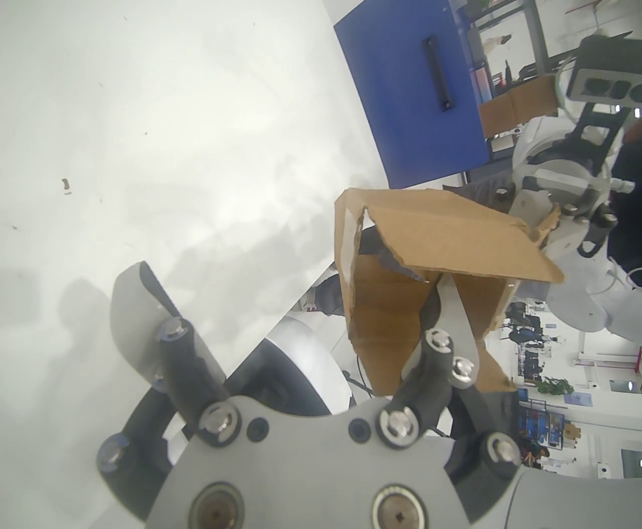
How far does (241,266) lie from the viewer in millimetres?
262

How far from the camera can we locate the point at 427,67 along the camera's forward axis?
0.45 metres

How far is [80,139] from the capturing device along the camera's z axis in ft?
0.56

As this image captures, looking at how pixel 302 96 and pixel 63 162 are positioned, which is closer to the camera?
pixel 63 162

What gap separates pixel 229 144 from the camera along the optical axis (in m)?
0.26

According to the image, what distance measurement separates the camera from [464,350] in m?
0.08

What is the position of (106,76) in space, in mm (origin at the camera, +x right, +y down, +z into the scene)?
(-171, -156, 182)

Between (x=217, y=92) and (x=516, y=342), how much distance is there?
5.82 metres

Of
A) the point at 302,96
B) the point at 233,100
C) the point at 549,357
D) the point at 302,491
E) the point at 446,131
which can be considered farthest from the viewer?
the point at 549,357

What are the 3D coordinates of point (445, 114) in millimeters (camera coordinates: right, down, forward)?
(275, -308, 477)

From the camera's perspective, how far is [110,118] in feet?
0.60

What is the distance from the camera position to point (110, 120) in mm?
184

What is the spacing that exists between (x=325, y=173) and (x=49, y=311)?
358mm

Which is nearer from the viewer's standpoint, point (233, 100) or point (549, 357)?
point (233, 100)

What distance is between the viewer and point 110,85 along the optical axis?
0.18 m

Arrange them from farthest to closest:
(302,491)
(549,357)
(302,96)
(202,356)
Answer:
(549,357), (302,96), (202,356), (302,491)

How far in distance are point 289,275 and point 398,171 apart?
411 mm

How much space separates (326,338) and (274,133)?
1149 millimetres

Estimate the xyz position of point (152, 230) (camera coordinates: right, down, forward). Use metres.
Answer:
(-0.137, -0.029, 0.202)

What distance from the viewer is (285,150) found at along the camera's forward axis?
0.33 metres

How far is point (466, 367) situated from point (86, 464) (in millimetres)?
252

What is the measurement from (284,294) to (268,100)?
25.4 centimetres

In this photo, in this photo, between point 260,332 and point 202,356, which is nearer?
point 202,356
